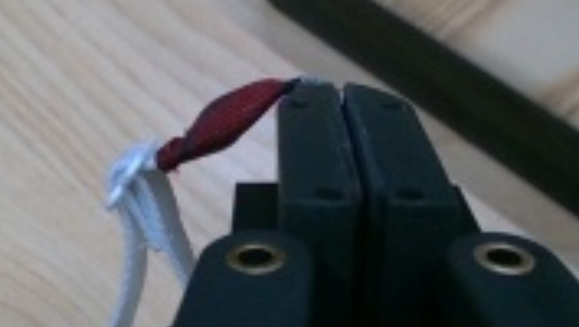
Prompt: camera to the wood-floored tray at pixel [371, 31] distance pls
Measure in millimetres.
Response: 206 mm

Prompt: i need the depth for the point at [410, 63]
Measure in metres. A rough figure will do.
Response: 0.20 m

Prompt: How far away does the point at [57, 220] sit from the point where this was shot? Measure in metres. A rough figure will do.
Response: 0.20 m

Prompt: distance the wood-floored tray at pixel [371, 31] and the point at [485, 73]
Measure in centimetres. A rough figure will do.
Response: 4 cm

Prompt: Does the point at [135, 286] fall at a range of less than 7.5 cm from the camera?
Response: no

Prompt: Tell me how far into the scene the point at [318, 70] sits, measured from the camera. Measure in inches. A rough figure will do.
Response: 9 in

